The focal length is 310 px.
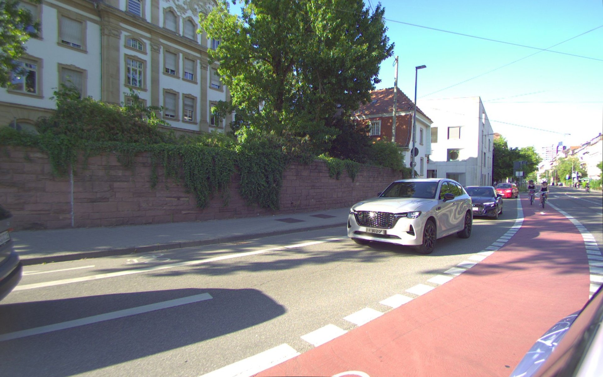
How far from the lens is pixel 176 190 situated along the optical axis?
10.4m

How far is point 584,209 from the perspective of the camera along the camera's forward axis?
16985mm

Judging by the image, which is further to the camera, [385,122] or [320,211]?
[385,122]

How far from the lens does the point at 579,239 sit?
27.6 ft

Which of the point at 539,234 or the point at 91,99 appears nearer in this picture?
the point at 539,234

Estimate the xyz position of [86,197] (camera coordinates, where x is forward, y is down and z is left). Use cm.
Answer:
(909, 35, 615)

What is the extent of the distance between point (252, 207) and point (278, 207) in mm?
1109

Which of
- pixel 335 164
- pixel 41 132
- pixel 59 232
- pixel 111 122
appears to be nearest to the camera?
pixel 59 232

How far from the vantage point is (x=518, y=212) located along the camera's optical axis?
1541 centimetres

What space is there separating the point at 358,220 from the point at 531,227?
7.29 m

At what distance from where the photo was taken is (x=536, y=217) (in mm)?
13480

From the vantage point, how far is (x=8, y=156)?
8.26 metres

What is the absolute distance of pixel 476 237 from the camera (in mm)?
8726

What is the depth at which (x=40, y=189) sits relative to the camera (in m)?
8.58

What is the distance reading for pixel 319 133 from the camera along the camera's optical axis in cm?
1765

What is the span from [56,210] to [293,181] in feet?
27.4

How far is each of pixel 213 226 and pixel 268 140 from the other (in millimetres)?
5065

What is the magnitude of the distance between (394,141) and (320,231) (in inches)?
780

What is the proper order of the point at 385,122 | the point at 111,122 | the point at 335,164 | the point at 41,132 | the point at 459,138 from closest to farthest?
the point at 41,132 < the point at 111,122 < the point at 335,164 < the point at 385,122 < the point at 459,138

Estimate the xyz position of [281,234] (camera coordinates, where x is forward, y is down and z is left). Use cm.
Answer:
(932, 144, 47)

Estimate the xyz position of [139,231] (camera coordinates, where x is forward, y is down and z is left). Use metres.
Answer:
(8.70, 1.24, 4.40)

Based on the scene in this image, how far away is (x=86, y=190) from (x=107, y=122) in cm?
211

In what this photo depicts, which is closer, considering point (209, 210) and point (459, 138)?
point (209, 210)
